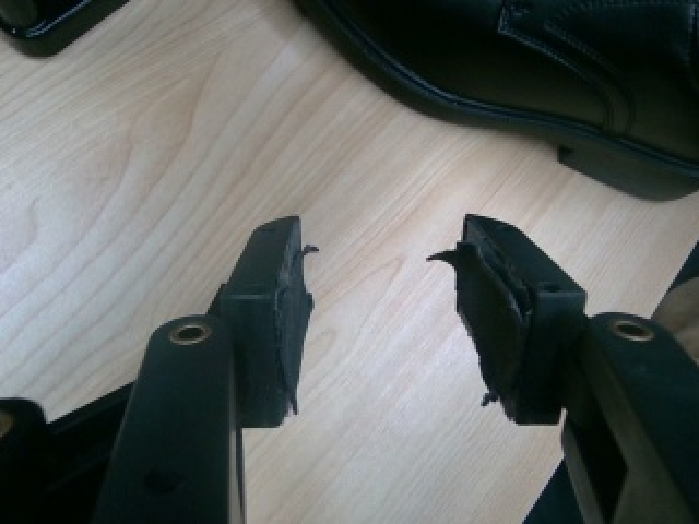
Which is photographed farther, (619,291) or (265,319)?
(619,291)

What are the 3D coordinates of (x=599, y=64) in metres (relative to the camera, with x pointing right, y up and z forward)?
(0.106, 0.084, 0.200)

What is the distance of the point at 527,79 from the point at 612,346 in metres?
0.179

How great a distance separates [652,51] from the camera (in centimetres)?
19.0

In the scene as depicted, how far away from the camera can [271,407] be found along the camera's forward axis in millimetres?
85

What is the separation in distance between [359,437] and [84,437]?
0.159m

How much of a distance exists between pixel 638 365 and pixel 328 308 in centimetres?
16.1

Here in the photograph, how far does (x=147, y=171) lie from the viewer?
8.39 inches

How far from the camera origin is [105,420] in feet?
0.231

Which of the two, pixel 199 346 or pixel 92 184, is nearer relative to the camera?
pixel 199 346

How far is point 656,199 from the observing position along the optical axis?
27.6 centimetres

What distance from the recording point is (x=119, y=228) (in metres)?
0.206

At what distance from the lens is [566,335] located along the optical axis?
0.262 ft

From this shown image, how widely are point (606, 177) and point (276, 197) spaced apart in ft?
0.596

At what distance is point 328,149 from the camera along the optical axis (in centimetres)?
23.5

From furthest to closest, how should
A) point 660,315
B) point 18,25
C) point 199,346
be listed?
point 660,315
point 18,25
point 199,346

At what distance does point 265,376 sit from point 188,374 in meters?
0.019

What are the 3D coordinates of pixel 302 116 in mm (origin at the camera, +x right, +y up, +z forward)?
(-23, 72, 235)

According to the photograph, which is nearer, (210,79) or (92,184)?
(92,184)

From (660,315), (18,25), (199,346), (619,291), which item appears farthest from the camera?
(660,315)

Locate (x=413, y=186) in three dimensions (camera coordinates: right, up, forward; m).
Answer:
(0.033, 0.038, 0.242)

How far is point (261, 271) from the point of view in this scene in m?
0.088
